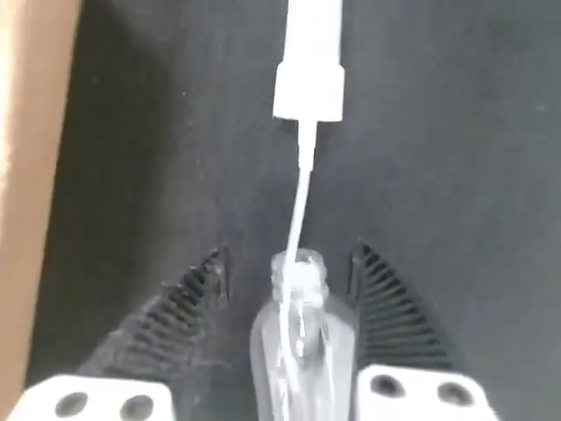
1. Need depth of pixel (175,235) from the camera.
6.0 inches.
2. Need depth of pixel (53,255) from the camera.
5.7 inches.
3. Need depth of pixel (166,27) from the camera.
5.4 inches.
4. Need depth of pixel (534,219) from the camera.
7.3 inches.
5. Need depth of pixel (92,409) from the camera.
2.9 inches.
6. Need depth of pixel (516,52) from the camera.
6.6 inches.
